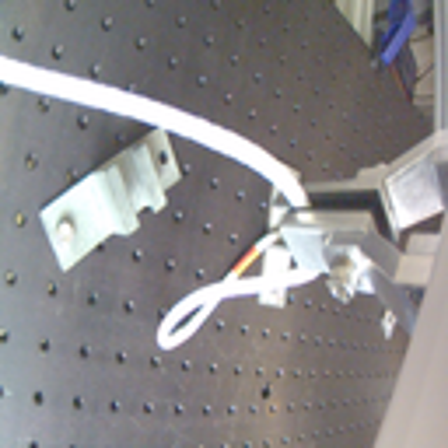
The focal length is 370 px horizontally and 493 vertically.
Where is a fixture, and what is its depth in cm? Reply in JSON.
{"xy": [117, 201], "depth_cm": 18.7}
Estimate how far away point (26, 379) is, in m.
0.18
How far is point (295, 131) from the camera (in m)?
0.31
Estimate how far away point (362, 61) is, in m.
0.39
